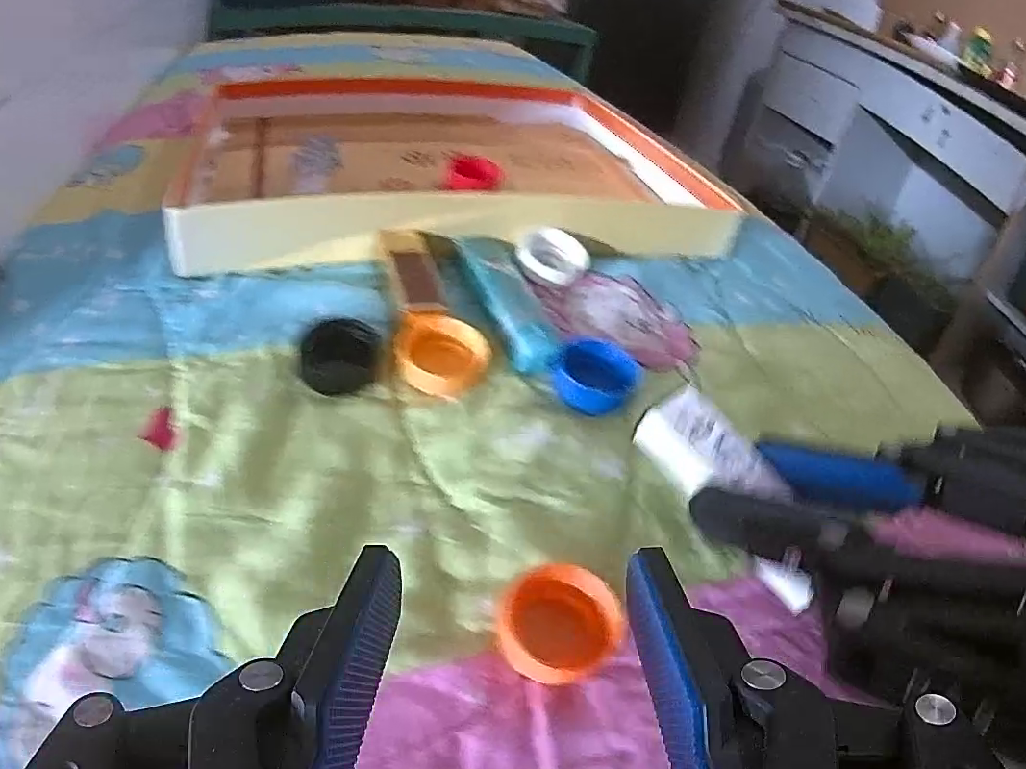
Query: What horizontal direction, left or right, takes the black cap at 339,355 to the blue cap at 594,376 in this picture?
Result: right
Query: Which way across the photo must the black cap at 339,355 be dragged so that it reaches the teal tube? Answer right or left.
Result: right
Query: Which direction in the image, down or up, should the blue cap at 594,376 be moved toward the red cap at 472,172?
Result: up
